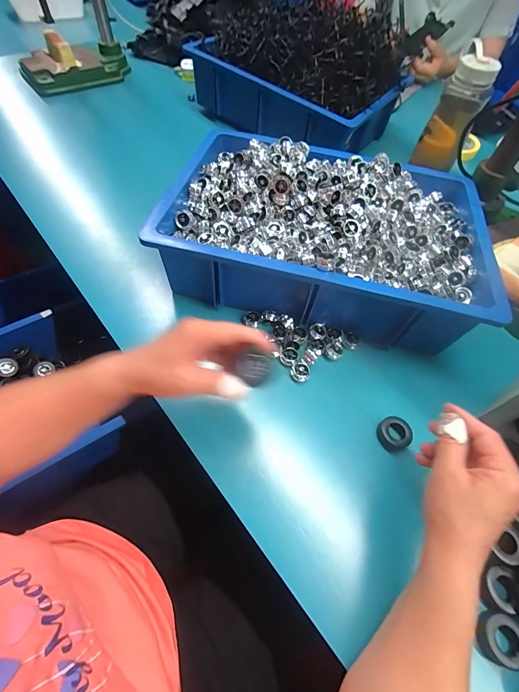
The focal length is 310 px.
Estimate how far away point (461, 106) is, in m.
0.603
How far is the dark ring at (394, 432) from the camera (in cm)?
37.0
